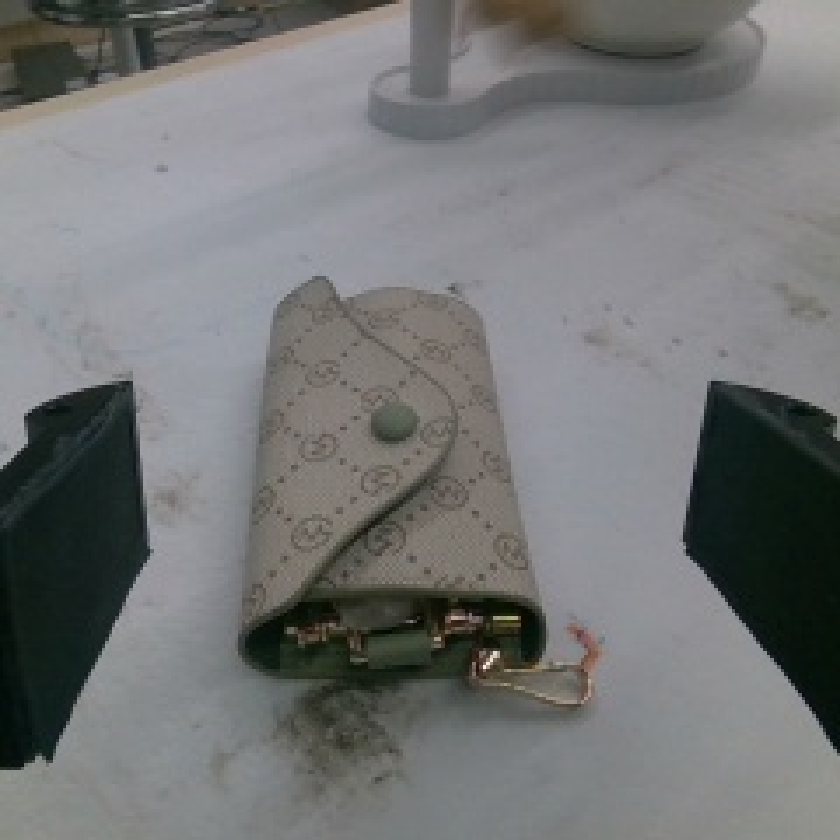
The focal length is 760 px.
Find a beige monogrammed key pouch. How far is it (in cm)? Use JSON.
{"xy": [390, 561], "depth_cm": 15.1}
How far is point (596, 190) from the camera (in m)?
0.319
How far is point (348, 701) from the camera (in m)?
0.157
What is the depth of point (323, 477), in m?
0.164
